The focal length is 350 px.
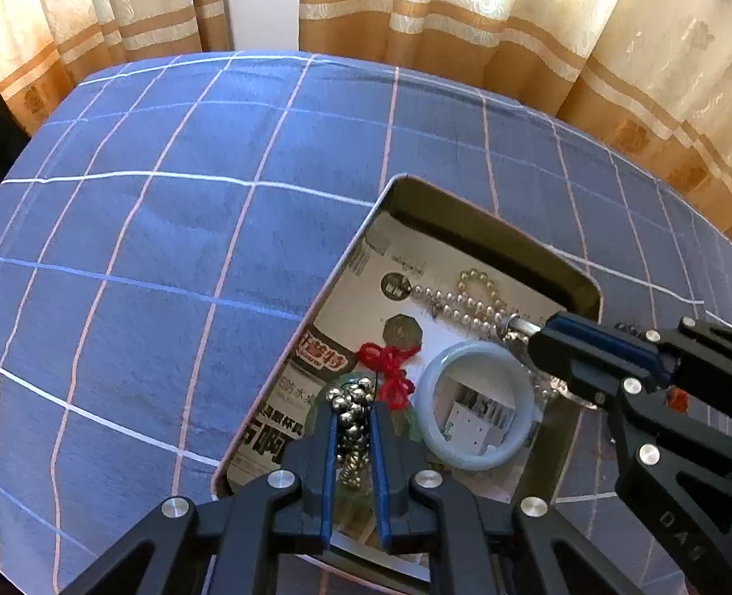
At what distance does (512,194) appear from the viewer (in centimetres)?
26.0

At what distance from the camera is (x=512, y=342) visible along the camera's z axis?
19.8cm

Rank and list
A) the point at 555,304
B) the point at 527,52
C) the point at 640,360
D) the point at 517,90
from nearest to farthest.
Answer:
the point at 640,360 < the point at 555,304 < the point at 527,52 < the point at 517,90

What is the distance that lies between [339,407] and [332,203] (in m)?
0.158

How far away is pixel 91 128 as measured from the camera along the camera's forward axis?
9.66 inches

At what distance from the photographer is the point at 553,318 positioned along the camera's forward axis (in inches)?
5.05

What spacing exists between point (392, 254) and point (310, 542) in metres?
0.180

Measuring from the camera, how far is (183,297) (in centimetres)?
19.0

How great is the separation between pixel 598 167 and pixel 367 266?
0.995 feet

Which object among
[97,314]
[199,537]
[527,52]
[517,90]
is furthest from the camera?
[517,90]

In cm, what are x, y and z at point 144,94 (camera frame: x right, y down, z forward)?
(-23.5, -22.8, 26.9)

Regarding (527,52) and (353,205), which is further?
(527,52)

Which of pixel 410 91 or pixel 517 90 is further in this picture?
pixel 517 90

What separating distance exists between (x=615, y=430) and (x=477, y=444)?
107 millimetres

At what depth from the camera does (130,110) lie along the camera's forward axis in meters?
0.257

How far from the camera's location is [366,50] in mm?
592

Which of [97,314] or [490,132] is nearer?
[97,314]

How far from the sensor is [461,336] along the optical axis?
0.204 m

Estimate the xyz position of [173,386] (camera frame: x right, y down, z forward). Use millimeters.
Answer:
(-109, 49, 169)

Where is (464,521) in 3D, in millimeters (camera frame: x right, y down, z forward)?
(22, 47, 61)

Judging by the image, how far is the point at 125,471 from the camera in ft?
0.470

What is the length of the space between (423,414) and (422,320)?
0.060 m

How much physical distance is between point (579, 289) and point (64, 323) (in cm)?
34.6
